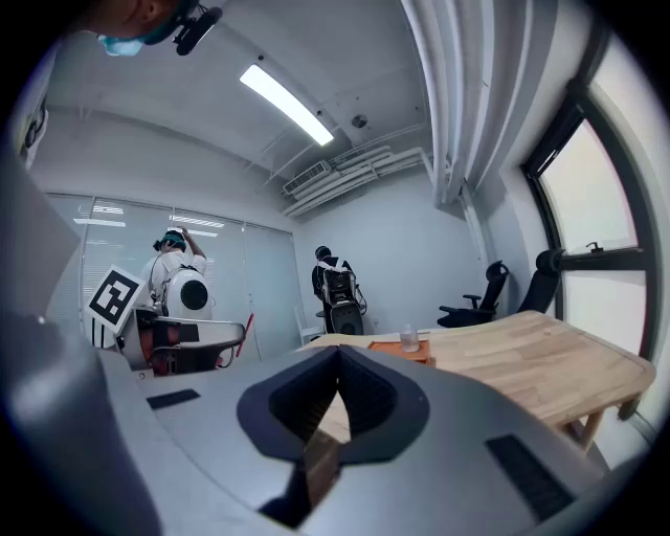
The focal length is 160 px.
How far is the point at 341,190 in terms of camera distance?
8.100 ft

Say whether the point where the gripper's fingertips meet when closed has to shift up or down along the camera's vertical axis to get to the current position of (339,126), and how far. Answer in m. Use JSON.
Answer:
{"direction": "up", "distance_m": 1.886}

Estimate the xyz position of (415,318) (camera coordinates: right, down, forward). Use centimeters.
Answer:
(114.3, 75.6, 214.7)

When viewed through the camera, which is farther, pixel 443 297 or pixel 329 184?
pixel 329 184

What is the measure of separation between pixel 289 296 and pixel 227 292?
3.585 ft

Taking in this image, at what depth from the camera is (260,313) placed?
225.2cm

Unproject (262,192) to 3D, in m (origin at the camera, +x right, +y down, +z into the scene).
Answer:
(-1.384, -1.389, 2.594)

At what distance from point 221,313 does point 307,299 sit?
4.982 feet

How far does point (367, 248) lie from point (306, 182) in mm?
1454

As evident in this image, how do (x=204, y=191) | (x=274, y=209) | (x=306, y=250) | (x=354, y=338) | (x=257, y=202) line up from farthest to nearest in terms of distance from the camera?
(x=306, y=250) → (x=274, y=209) → (x=257, y=202) → (x=204, y=191) → (x=354, y=338)

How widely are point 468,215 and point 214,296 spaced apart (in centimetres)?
336.7

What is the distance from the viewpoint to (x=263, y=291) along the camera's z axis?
2.374 metres

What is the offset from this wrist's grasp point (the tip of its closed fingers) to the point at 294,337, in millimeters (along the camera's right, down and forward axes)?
(-769, 1216, 2576)

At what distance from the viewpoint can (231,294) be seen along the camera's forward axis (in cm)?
196.6

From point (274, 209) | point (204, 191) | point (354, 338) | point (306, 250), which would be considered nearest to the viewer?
point (354, 338)

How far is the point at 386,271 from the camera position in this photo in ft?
7.828

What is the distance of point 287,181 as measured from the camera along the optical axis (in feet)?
10.052

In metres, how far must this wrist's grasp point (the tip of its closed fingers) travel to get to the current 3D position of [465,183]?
2.261

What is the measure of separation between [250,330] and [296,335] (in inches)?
35.37

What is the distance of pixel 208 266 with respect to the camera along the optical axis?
1.733 metres

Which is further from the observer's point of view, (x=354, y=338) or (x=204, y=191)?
(x=204, y=191)

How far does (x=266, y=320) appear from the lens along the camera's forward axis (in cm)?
230.7

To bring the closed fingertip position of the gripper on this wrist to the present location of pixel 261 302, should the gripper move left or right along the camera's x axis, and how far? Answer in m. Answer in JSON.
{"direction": "left", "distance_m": 1.187}

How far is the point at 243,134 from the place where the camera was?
1668 mm

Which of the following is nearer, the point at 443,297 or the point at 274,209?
the point at 443,297

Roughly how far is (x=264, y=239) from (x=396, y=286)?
228.7 cm

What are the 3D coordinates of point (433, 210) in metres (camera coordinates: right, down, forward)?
(1.404, -0.828, 2.036)
